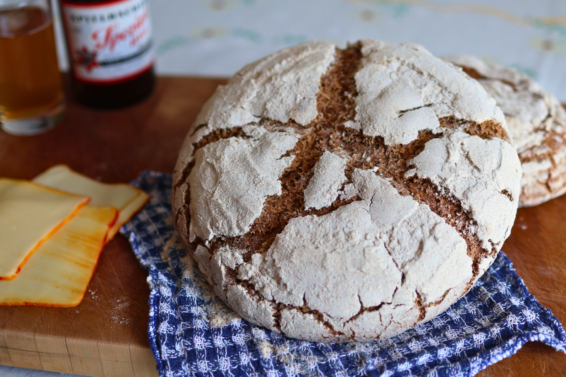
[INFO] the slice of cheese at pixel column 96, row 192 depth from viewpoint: 56.7 cm
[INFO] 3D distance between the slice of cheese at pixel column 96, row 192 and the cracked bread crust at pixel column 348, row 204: 21.9 cm
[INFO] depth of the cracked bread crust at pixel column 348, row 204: 44.3 cm
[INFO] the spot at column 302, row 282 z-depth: 43.0 cm
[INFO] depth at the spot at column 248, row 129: 48.6 cm
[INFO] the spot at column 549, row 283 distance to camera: 49.5 cm
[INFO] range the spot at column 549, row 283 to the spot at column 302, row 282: 17.8 cm
